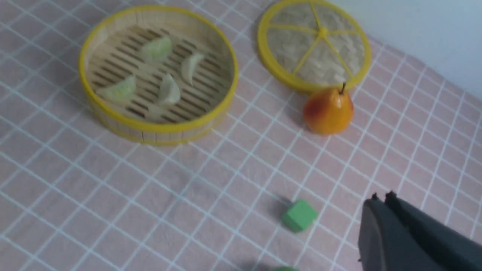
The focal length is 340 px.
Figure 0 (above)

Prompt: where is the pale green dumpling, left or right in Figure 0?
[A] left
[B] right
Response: [A]

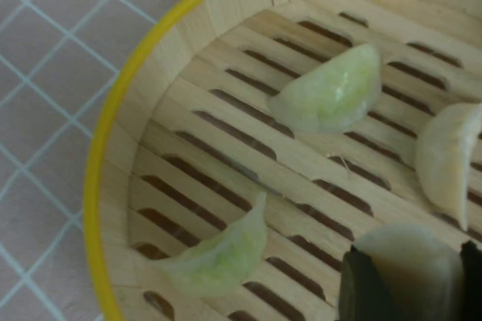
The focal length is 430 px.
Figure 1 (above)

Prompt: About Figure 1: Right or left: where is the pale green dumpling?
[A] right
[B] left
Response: [A]

